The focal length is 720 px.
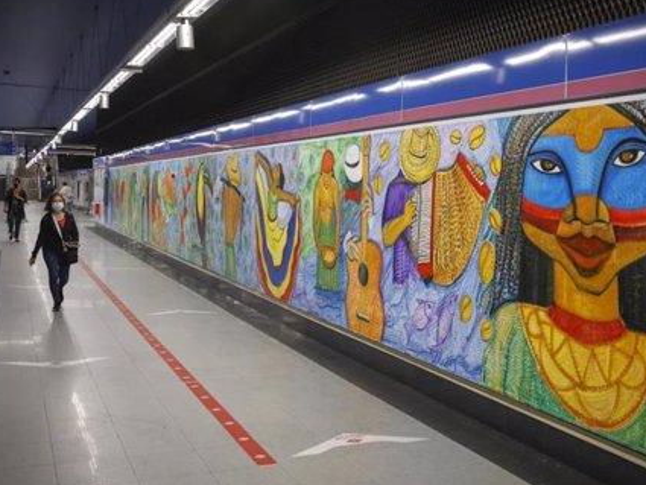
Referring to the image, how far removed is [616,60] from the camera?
12.7 ft

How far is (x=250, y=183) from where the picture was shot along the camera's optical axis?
972 centimetres

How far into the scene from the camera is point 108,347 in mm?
7296

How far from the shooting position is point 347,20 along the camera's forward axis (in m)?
7.33

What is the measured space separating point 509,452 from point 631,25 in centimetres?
258

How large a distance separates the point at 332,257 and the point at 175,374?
1959mm

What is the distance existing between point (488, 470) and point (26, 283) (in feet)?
30.4

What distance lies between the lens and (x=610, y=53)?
3.91m

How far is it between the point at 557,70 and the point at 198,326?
5469 mm

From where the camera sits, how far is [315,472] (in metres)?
4.15

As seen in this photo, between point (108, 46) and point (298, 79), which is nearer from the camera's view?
point (298, 79)

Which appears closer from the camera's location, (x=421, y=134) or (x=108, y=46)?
(x=421, y=134)

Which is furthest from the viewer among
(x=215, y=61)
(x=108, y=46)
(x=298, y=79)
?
(x=108, y=46)

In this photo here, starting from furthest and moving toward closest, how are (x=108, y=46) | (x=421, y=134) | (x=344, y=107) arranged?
(x=108, y=46) > (x=344, y=107) > (x=421, y=134)

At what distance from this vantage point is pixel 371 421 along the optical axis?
5.08m

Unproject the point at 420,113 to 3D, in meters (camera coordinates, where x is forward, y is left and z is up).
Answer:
(5.76, -0.77, 1.02)

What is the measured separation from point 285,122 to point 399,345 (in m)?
3.52

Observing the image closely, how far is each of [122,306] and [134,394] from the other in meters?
4.18

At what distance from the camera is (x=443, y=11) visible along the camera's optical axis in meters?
5.72

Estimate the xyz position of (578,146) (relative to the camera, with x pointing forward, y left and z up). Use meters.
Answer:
(4.08, -1.45, 0.54)

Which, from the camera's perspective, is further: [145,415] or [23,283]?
[23,283]

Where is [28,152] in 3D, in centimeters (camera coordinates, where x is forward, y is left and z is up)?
(4633, 1853, 562)

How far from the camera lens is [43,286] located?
1122 cm
